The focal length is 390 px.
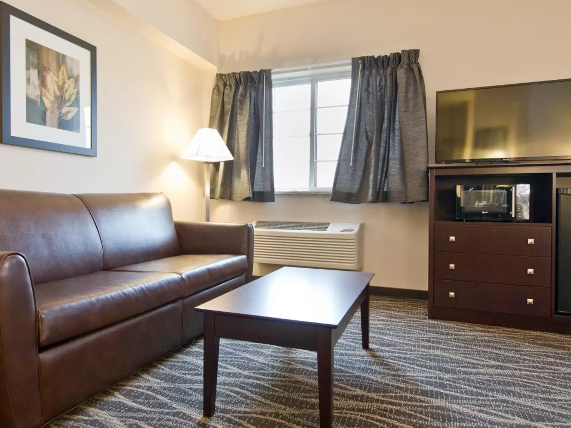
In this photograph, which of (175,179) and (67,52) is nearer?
(67,52)

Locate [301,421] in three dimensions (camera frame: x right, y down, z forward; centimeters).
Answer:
(5, 74, 142)

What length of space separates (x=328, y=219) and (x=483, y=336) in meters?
1.53

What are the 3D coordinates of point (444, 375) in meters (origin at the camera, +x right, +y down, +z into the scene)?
(0.73, 0.74, 1.85)

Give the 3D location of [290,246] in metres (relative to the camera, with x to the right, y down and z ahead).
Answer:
(0.04, 0.28, 3.41)

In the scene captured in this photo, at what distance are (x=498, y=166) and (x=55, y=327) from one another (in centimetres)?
260

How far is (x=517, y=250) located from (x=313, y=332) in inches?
72.9

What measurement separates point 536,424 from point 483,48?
2670mm

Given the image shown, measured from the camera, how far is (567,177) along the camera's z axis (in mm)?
2645

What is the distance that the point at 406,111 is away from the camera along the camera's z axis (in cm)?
313

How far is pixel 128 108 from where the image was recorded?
2.89m

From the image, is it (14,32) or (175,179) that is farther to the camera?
(175,179)

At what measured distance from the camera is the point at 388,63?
10.5ft

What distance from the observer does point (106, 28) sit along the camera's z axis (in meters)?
2.66

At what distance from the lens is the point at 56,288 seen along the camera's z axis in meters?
1.58

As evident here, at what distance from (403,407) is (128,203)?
195 cm

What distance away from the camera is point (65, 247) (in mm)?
1932

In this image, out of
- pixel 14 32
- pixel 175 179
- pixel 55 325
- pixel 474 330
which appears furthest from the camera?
pixel 175 179

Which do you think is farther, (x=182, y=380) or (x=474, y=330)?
(x=474, y=330)

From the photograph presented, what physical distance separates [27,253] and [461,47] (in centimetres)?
326

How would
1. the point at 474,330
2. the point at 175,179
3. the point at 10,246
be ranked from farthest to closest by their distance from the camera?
the point at 175,179, the point at 474,330, the point at 10,246

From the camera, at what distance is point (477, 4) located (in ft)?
10.1

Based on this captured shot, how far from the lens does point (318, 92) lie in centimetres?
363
